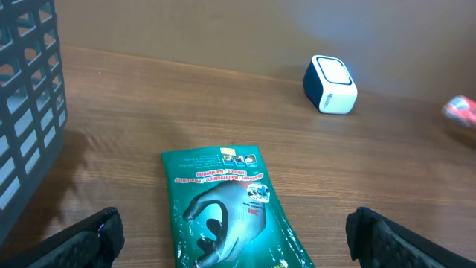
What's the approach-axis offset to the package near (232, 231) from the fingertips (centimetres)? 10.7
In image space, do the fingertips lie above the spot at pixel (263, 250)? yes
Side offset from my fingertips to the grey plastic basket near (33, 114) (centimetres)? left: 19.6
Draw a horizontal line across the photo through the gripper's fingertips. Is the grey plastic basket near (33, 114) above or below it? above
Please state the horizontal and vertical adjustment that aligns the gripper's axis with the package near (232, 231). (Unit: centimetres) left: 0.6, down: 12.5
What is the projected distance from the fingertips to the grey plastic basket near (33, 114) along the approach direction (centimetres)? 14.3
